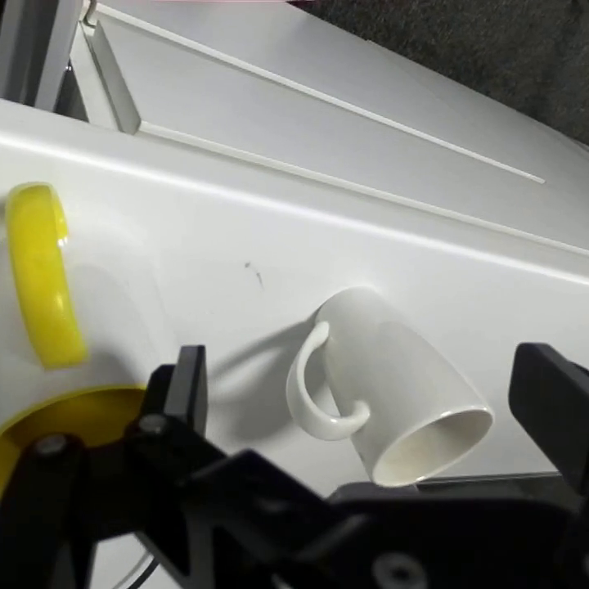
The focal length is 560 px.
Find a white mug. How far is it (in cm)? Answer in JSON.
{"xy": [413, 422], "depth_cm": 26.7}
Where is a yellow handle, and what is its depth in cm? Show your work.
Pixel: (35, 222)
Endpoints: (15, 280), (64, 272)
Size in pixels = √((64 - 15)² + (280 - 272)²) = 50 px
Physical size ≈ 1.5 cm
Distance from the camera = focal length · physical size / size in pixels = 560 · 1.5 / 50 = 16.8 cm
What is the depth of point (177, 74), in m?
0.383
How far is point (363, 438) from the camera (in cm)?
28.4
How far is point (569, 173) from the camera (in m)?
0.876
